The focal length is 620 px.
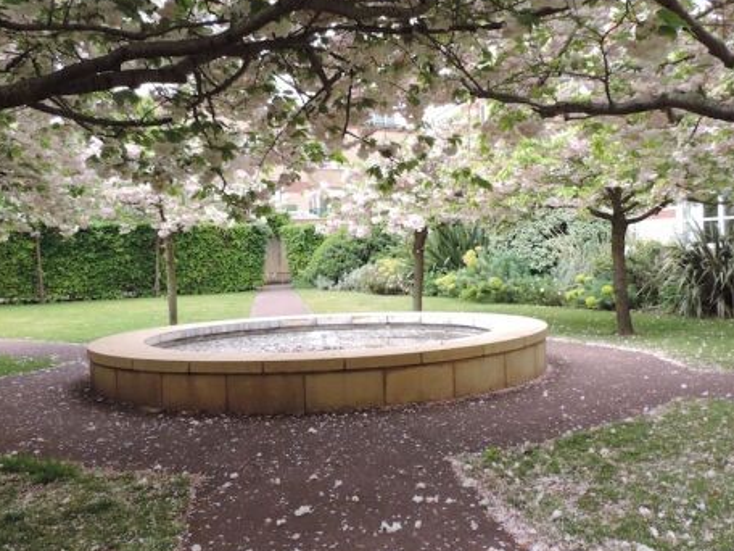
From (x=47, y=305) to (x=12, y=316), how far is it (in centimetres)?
335

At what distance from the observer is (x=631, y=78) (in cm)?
485

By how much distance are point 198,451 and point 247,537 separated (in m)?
1.55

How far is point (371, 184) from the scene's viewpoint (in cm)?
1106

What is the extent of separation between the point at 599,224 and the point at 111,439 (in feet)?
49.3

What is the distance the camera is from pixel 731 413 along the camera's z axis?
516 cm

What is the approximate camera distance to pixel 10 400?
22.4ft

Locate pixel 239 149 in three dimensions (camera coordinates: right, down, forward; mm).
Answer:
(-936, -931, 4650)

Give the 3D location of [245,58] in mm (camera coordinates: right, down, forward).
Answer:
(-632, -1134, 3302)

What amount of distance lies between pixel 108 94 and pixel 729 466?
5114 mm

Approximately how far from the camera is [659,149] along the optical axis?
6.15 metres

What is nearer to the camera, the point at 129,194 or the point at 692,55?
the point at 692,55

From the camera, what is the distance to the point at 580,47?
3936mm

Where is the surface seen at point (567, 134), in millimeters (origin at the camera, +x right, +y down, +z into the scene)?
(2778, -1951, 8471)

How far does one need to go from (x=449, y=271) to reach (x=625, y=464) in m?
16.1

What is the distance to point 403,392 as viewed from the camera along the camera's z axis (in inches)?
230

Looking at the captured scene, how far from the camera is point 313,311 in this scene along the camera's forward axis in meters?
15.8

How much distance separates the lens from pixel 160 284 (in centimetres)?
2197

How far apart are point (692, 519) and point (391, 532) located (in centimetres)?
163

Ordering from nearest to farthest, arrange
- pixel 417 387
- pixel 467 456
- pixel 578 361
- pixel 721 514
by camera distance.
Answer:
pixel 721 514
pixel 467 456
pixel 417 387
pixel 578 361

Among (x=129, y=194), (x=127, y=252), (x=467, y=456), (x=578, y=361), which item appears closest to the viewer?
(x=467, y=456)

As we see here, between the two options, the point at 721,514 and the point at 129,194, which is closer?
the point at 721,514

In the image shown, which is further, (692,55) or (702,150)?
(702,150)
